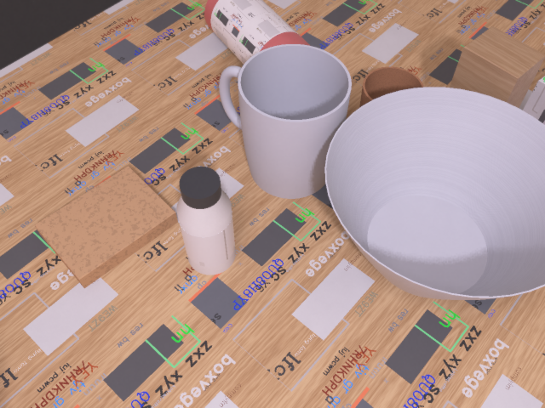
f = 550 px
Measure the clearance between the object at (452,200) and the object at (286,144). 5 millimeters
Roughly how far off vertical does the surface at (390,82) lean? 2°
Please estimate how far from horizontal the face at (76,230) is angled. 0°
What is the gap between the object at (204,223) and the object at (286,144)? 55 millimeters
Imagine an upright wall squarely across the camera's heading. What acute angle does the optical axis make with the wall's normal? 55°
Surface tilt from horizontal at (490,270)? 63°
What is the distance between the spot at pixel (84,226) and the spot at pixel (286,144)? 191 millimeters
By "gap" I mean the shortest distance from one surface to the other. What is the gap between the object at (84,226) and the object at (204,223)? 25 millimeters
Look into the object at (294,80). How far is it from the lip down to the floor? 104 millimeters
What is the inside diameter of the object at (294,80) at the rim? 89 millimeters
